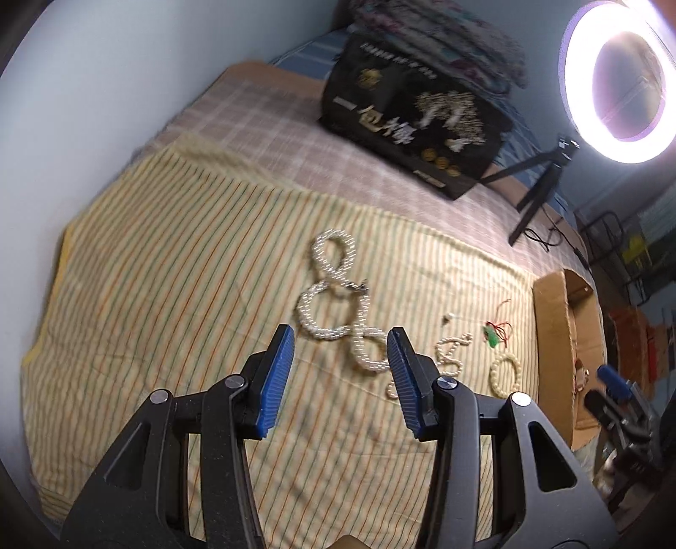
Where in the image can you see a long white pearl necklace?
(333,296)

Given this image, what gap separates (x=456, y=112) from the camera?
0.254 m

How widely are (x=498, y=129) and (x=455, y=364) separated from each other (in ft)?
0.937

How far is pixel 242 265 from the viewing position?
0.692 ft

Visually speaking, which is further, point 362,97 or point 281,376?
point 362,97

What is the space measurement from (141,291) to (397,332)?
7.90 inches

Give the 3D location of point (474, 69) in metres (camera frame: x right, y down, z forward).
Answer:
(0.528, -0.768, 0.691)

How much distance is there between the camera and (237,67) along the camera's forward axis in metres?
0.329

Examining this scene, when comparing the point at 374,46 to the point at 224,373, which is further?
the point at 374,46

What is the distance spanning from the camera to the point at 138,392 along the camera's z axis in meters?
0.141

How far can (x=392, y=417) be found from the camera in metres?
0.195

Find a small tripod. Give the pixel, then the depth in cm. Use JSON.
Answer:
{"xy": [537, 198], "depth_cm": 31.0}

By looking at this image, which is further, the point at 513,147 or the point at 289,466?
the point at 513,147

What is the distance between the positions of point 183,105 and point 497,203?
20.90 inches

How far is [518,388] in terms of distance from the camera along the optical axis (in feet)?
0.788

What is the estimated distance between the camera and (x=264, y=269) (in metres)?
0.216

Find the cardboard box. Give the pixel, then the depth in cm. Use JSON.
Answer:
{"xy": [553, 333], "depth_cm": 25.2}

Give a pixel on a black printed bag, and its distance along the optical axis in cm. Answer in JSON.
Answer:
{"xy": [418, 122], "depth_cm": 27.9}

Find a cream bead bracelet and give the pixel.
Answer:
(505,374)

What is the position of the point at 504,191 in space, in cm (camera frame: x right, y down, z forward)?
(32.6, -14.6, 42.3)

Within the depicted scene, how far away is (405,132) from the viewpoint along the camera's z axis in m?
0.291

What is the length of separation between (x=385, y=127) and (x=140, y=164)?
29.7cm
